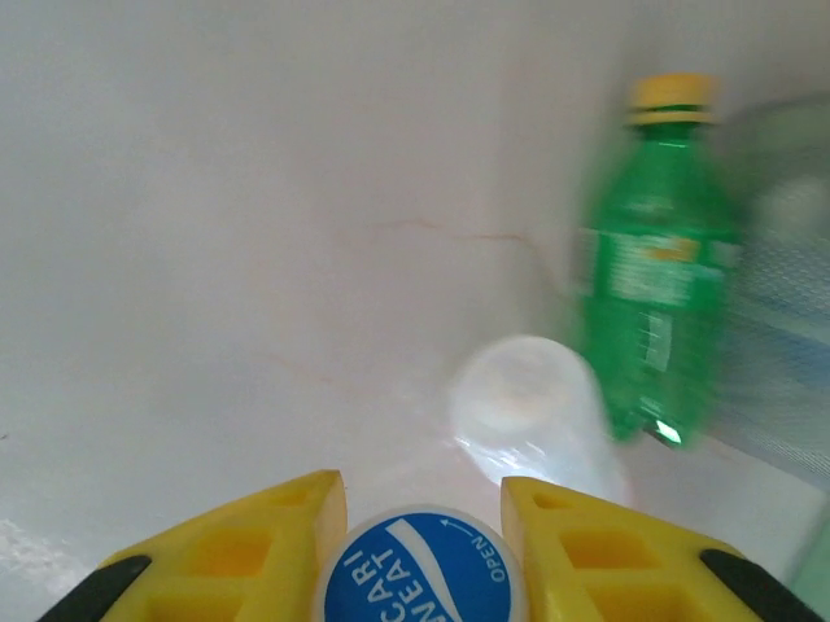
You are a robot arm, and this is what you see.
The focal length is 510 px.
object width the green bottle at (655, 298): 59 millimeters
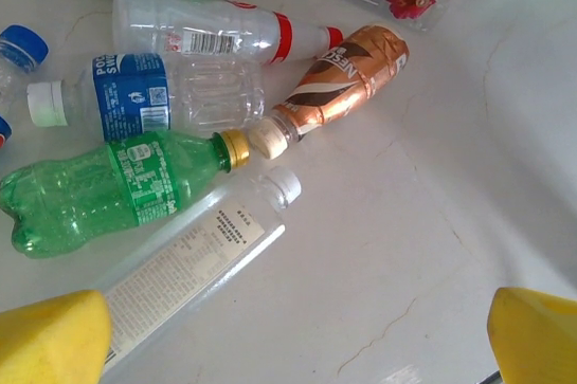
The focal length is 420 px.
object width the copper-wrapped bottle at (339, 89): 49 millimeters
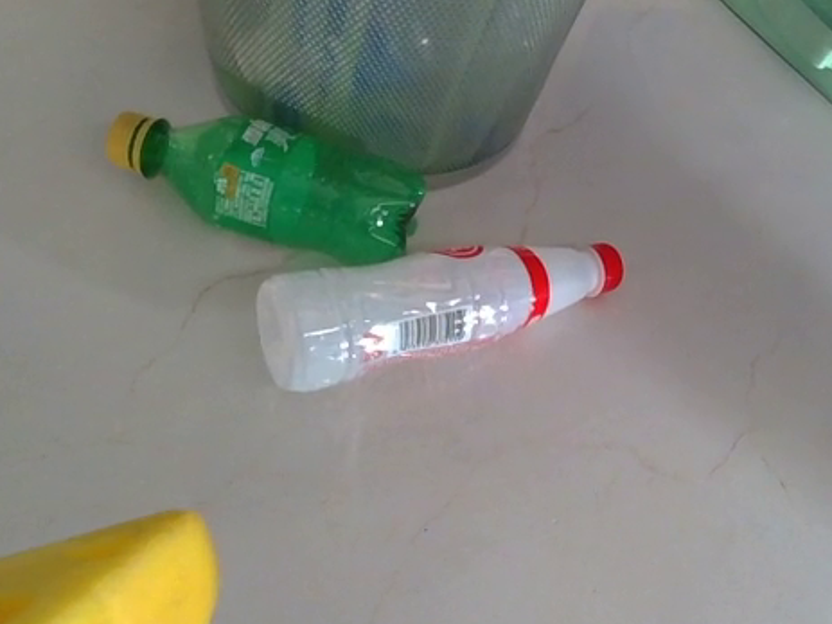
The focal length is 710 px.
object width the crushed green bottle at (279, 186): 59 millimeters
